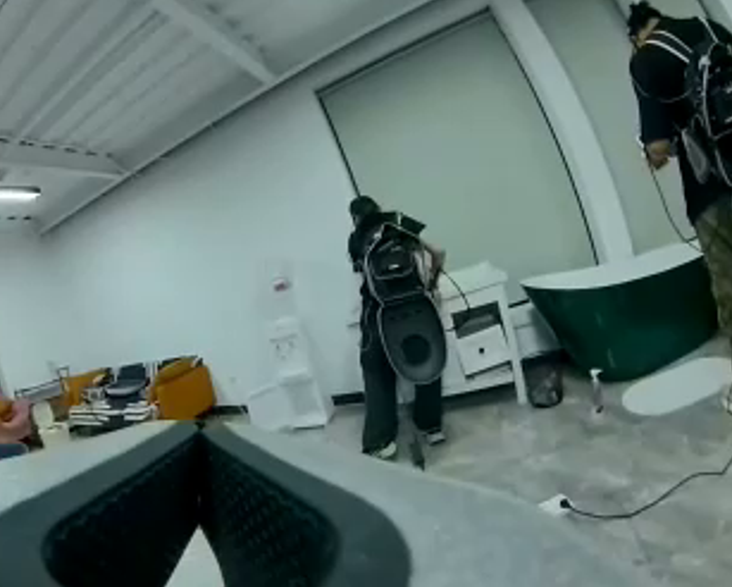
What's the camera depth reading for the point at (346, 27)? A rough figure will do. -> It's 236cm away.
the point at (91, 330) vs the point at (292, 44), which is further away -> I'd go with the point at (91, 330).
How far do you reckon the point at (349, 309) is from the point at (478, 130)? A rough figure will do. -> Close to 167cm.
What's the depth to the point at (349, 309)? A rough figure will do. -> Looks like 295cm.
distance the point at (249, 132) and the point at (292, 44)
A rough figure will do. -> ~85cm
Say the depth of the point at (67, 418). A rough figure will do. -> It's 289cm away.
